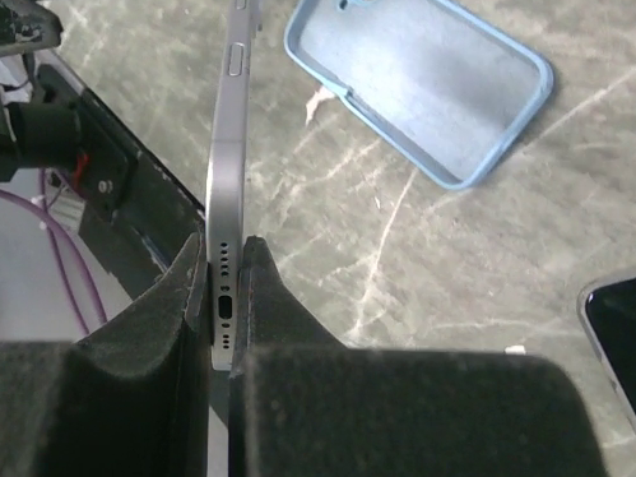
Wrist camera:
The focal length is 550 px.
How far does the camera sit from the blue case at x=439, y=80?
28.8 cm
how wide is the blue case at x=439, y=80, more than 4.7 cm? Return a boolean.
True
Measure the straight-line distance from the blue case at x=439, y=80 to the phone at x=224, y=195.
21.3 cm
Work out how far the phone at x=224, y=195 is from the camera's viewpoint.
10.9 cm
